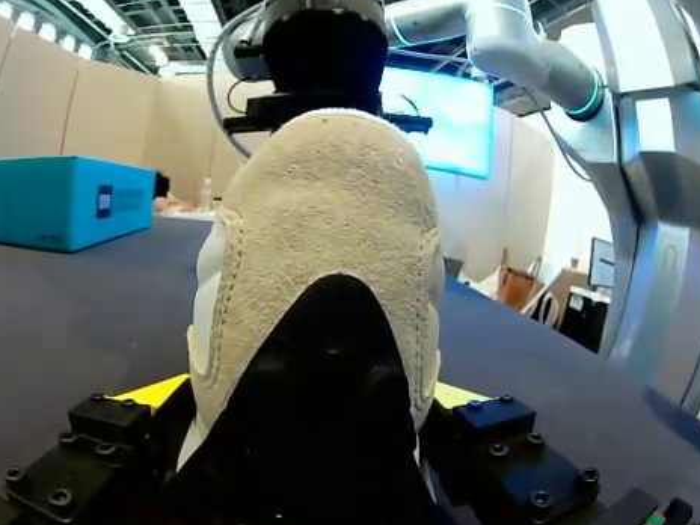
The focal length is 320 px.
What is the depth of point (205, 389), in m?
0.079
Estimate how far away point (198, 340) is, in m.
0.084
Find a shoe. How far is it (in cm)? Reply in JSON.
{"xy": [322, 237], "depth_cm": 8.0}
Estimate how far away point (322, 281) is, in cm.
7.6
